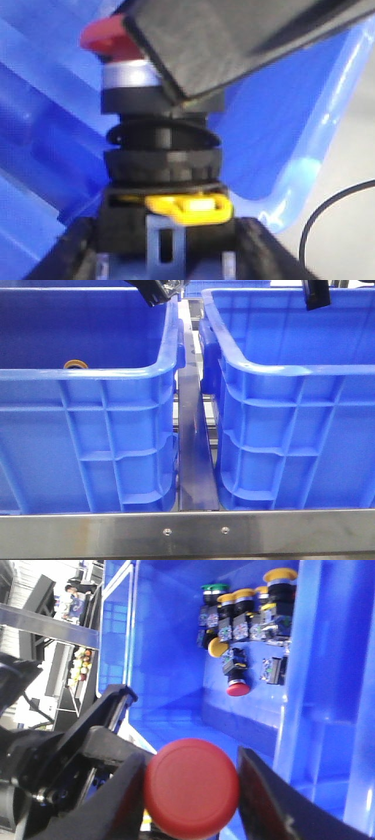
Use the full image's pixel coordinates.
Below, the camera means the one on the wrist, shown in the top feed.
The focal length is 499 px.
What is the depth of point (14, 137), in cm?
23.2
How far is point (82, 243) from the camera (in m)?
0.110
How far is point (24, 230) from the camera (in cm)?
18.6
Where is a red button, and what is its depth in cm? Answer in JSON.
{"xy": [107, 33], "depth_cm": 11.0}
